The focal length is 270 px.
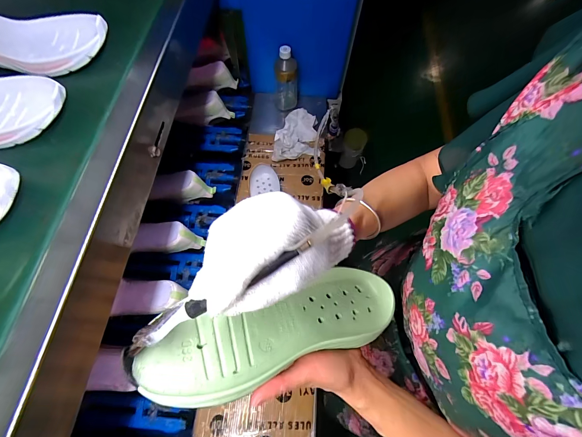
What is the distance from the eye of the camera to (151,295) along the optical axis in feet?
1.912

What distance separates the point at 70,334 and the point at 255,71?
0.865 m

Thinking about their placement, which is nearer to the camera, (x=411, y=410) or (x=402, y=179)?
(x=411, y=410)

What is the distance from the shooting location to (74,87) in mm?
343

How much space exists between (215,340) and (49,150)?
31.1 centimetres

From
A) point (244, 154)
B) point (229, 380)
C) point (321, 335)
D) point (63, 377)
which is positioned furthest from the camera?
point (244, 154)

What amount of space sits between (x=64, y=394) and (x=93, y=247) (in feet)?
0.976

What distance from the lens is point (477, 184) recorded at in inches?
8.56

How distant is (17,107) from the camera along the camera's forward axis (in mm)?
322

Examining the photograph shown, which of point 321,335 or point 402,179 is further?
point 402,179

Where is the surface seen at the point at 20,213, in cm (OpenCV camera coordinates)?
(-30.0, -0.6, 30.3)

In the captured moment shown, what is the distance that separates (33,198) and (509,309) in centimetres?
46.4

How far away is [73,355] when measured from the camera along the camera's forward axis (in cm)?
56.3

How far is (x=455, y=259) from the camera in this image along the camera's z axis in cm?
22.0

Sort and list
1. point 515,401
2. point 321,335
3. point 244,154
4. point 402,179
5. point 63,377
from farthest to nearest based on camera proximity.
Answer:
point 244,154 > point 63,377 > point 402,179 > point 321,335 > point 515,401

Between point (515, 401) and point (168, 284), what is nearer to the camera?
point (515, 401)

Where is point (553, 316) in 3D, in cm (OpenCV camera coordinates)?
(15.1, 5.6, 15.6)

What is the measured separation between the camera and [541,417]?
154mm

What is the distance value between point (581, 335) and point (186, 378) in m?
0.259

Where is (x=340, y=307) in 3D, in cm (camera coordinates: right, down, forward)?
(5.6, 10.1, 31.1)

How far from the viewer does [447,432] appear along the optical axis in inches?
10.79

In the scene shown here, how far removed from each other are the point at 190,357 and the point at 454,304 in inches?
8.72

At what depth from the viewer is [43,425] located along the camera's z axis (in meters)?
0.511
